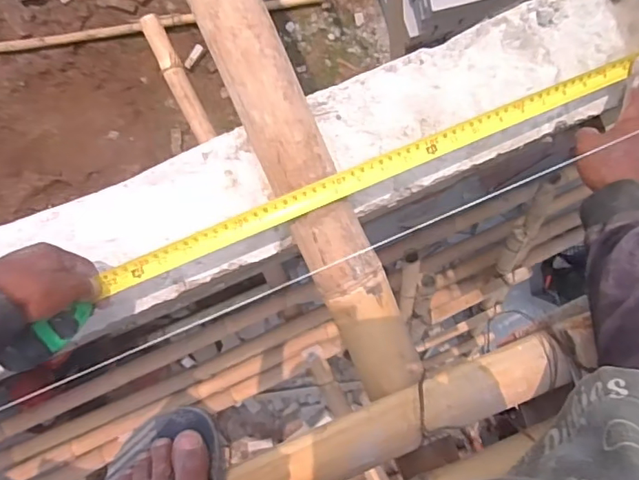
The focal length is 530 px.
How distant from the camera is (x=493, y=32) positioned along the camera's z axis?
22.46 inches

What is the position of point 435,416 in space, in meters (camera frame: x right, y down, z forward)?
(0.108, 0.164, 0.479)

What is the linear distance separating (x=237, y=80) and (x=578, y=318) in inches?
15.00

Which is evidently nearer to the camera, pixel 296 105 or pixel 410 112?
pixel 296 105

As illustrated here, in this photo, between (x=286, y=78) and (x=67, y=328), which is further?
(x=286, y=78)

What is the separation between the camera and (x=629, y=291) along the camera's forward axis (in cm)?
38.9

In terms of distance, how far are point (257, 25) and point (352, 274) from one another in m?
0.242

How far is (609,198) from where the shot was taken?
46.0 cm

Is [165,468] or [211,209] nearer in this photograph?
[165,468]

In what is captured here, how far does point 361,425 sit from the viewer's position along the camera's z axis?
0.488 metres

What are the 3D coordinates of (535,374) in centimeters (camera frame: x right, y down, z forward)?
(20.4, 12.6, 48.1)

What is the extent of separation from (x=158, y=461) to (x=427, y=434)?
0.245 metres

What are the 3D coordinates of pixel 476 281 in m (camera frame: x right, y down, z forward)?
(0.590, 0.156, 1.948)

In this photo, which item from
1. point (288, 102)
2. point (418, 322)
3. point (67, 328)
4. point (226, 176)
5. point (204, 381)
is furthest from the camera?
point (204, 381)

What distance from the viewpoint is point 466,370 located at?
494 mm

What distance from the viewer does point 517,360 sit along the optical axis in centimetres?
48.7

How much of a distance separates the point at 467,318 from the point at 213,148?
1825 mm

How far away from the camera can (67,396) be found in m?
2.083

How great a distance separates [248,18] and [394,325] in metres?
0.319

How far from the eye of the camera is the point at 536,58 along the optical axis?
0.577 meters

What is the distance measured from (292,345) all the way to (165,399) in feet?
1.742

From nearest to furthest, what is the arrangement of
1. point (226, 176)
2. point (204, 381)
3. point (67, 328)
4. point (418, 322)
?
point (67, 328), point (226, 176), point (418, 322), point (204, 381)

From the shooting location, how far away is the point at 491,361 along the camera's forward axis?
0.492m
